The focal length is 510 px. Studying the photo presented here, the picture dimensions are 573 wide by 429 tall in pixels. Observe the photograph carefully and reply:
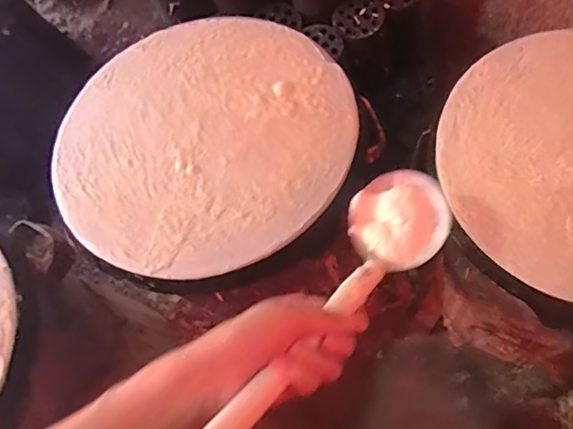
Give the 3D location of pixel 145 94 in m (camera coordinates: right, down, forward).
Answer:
(-0.178, -0.159, 0.707)

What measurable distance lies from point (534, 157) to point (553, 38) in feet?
0.638

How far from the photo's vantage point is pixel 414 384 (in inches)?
48.72

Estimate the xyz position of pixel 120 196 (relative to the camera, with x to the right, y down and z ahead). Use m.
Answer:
(-0.190, -0.022, 0.649)

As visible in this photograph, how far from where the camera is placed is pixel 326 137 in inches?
24.60

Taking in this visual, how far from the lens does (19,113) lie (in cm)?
157.1

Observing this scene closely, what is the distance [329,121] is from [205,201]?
0.179 m

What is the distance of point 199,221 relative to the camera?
61.1 centimetres

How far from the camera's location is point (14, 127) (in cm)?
158.1

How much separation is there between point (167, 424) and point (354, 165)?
0.373m

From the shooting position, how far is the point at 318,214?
0.592 metres

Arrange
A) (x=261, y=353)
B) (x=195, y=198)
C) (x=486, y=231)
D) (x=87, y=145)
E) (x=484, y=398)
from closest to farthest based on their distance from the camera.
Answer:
(x=261, y=353)
(x=486, y=231)
(x=195, y=198)
(x=87, y=145)
(x=484, y=398)

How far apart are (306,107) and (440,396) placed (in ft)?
2.976

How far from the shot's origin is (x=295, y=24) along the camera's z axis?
0.954m

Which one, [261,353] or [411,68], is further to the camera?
[411,68]

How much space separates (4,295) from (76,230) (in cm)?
10.1

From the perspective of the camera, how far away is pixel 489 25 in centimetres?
118.9

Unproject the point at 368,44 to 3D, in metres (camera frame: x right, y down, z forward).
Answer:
(0.162, -0.330, 0.958)

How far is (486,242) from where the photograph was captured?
0.541 m

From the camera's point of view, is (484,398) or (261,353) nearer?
(261,353)

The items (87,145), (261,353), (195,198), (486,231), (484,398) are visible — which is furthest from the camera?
(484,398)

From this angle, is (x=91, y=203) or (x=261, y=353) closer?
(x=261, y=353)

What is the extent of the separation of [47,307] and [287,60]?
43.9 centimetres
